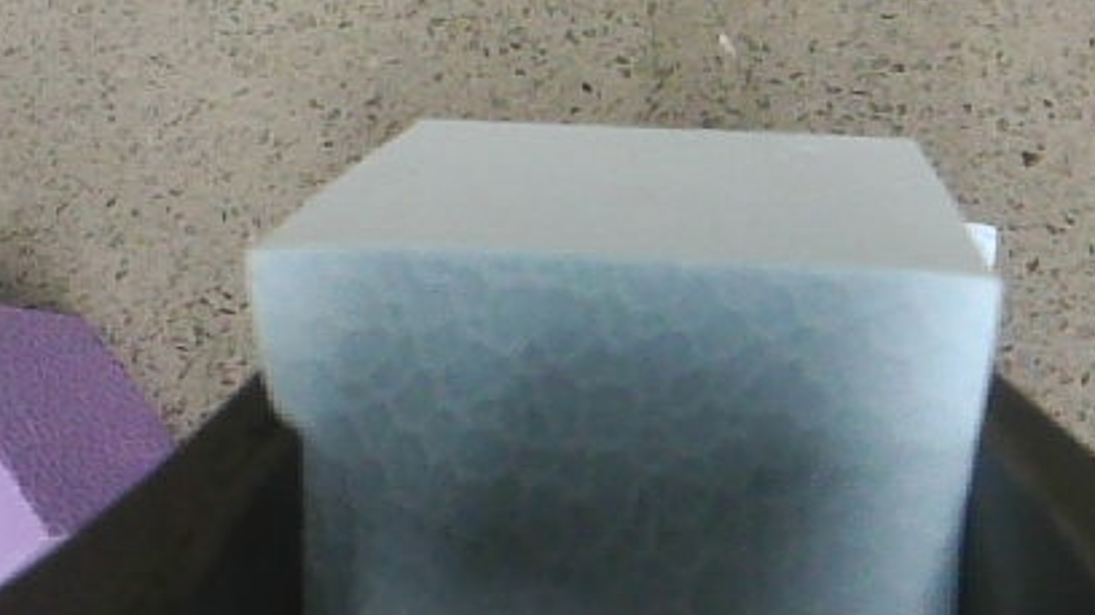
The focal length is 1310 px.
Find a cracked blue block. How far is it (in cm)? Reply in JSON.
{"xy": [632, 396], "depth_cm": 9.8}
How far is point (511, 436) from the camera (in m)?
0.099
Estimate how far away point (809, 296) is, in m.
0.096
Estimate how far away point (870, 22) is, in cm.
27.8
